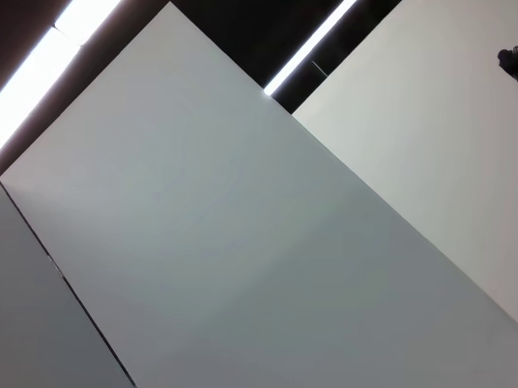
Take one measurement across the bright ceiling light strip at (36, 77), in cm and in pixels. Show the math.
Real span ≈ 21.1 cm
Opposite edges: (21, 65), (50, 88)
Span in the image = √((50 - 21)² + (88 - 65)²) = 37 px
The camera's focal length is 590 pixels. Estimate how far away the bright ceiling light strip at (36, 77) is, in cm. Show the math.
Distance from the camera = focal length × real span / span in the image = 590 × 21.1 / 37 = 336.5 cm
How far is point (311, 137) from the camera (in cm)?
78.0
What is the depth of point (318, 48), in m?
4.72
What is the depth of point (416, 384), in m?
0.66
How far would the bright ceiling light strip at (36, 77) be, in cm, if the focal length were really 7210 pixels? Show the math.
Distance from the camera = focal length × real span / span in the image = 7210 × 21.1 / 37 = 4111.6 cm
